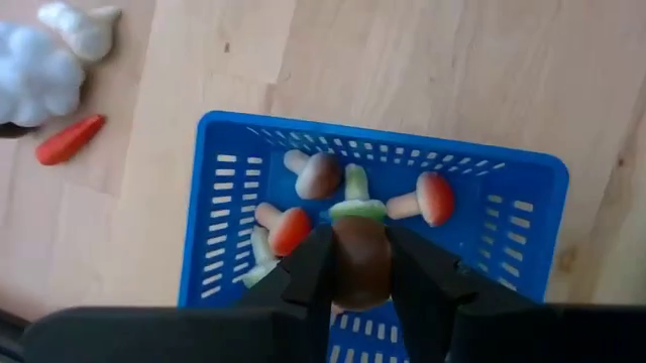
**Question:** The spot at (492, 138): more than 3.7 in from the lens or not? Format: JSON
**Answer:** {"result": true}

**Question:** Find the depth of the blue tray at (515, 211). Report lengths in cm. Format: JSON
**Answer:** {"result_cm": 14.5}

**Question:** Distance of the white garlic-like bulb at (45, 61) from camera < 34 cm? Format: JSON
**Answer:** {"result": true}

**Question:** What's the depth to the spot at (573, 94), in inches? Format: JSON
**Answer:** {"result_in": 6.7}

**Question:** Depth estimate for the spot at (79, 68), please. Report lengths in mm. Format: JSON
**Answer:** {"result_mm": 205}

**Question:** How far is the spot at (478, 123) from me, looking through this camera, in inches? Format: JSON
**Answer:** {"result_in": 7.0}

